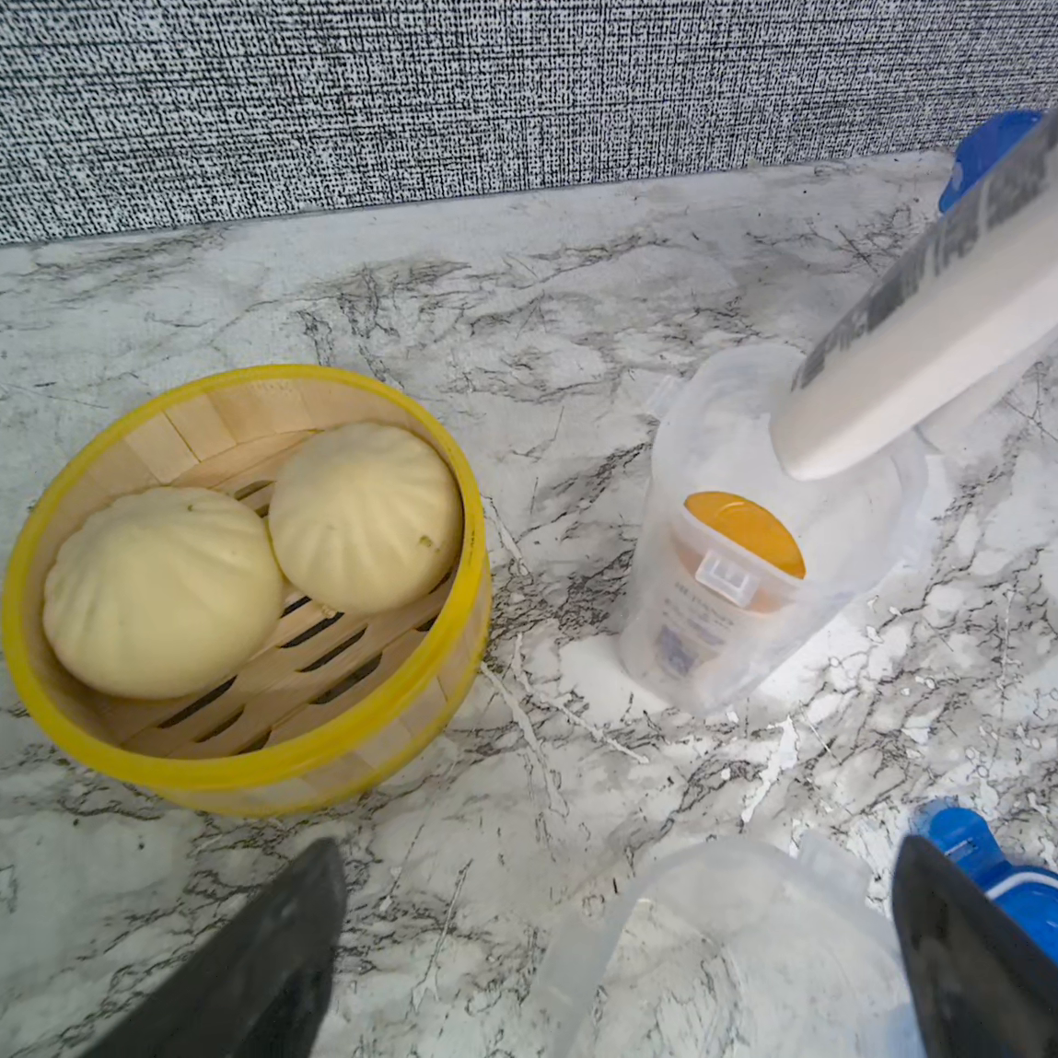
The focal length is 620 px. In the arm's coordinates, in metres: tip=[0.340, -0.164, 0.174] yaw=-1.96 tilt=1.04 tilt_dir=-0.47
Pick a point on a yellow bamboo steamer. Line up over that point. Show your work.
Yellow bamboo steamer: pixel (300, 749)
Spot straight below the gripper: (552, 903)
Error right in the picture ≈ -0.082 m
Error up in the picture ≈ 0.037 m
Picture right, in the arm's axes = (cos(yaw), sin(yaw)) = (cos(-1.96), sin(-1.96)) = (-0.379, -0.925)
Picture up, in the arm's axes = (-sin(yaw), cos(yaw)) = (0.925, -0.379)
Move = error right × picture right + error up × picture up = -0.082 × (-0.379, -0.925) + 0.037 × (0.925, -0.379) = (0.065, 0.062) m
New position = tip + move = (0.340, -0.164) + (0.065, 0.062) = (0.405, -0.102) m
Length of the move = √(0.065² + 0.062²) = 0.090 m
Lined up already (within 0.02 m)? 0.090 ≥ 0.02, so no
